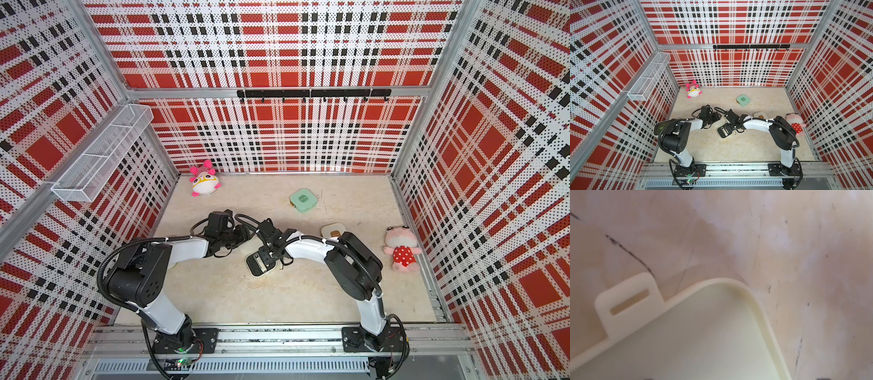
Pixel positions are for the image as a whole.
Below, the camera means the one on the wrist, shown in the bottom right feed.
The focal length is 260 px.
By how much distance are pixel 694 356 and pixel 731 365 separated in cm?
2.2

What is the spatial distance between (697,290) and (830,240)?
10.5 centimetres

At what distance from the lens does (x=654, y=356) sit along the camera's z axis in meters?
0.109

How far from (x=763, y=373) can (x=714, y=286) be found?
54 millimetres

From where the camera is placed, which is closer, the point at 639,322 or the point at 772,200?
the point at 639,322

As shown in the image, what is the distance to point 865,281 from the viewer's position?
8.10 inches

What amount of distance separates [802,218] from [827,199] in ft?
0.100

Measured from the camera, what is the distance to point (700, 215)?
0.377ft

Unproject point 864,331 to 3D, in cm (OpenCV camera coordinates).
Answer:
(11.2, 3.3, 20.9)

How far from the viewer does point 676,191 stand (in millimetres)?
107

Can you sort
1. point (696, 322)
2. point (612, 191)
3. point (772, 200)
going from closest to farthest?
point (612, 191), point (696, 322), point (772, 200)

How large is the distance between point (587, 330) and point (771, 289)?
0.291 feet

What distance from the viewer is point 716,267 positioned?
0.122 meters

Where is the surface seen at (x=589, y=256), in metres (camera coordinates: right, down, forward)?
(-0.045, -0.009, 0.092)

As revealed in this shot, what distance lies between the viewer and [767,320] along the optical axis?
0.460 ft

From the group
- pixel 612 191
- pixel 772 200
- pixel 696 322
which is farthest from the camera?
pixel 772 200

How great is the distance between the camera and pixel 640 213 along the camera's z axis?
0.327ft

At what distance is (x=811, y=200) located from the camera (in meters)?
0.159

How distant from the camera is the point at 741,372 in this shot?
0.135 meters

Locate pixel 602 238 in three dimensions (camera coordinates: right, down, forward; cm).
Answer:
(-4.1, -1.6, 9.3)

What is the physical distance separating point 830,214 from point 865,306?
0.081 m

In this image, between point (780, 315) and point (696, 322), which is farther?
point (780, 315)
